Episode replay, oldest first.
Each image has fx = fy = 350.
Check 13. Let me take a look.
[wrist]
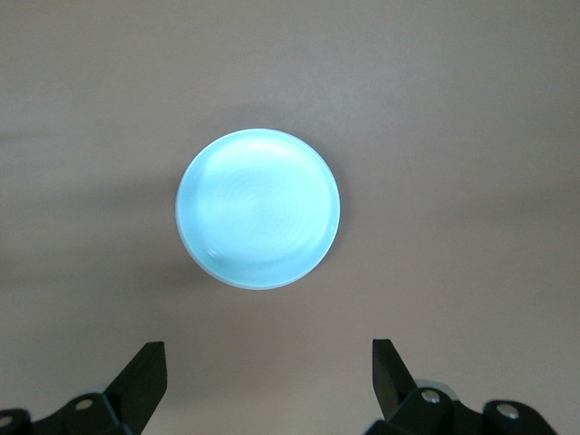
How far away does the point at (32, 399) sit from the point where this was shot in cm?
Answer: Estimated at 45.6 cm.
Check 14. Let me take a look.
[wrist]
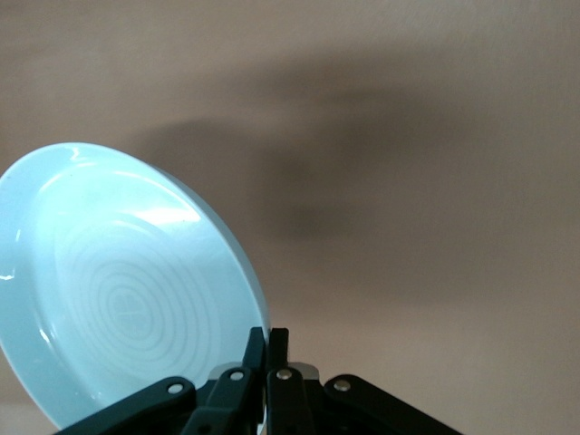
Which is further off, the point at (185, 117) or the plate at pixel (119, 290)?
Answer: I think the point at (185, 117).
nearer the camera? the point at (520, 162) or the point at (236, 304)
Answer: It looks like the point at (236, 304) is nearer.
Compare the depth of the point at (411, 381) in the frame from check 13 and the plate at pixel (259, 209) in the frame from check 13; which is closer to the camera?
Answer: Pretty sure it's the point at (411, 381) in the frame from check 13.
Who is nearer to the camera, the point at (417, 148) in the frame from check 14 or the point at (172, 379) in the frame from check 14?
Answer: The point at (172, 379) in the frame from check 14, by the look of it.
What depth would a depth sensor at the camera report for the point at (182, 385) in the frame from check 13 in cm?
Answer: I'd estimate 46.2 cm.
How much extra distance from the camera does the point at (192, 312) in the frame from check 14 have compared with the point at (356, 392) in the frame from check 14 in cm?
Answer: By about 7.5 cm.
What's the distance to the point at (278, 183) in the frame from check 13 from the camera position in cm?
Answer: Roughly 40.9 cm from the viewpoint.
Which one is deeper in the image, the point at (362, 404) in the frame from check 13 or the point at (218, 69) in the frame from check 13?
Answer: The point at (362, 404) in the frame from check 13 is the farther one.
